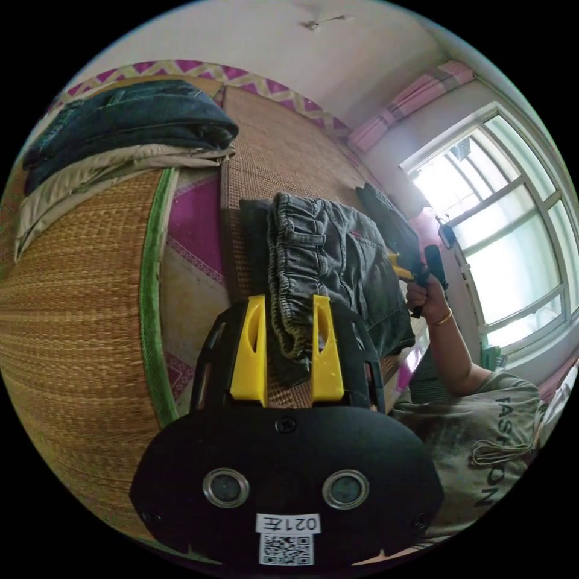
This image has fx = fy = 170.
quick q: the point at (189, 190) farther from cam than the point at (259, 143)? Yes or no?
No
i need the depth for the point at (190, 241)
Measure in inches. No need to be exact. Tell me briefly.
It's roughly 8 inches from the lens.
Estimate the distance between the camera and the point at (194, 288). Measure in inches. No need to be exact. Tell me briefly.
That's 8 inches.
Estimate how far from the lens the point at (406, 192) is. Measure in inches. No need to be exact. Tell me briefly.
The point at (406, 192) sits about 52 inches away.
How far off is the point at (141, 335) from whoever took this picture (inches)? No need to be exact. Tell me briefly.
The point at (141, 335) sits about 5 inches away.
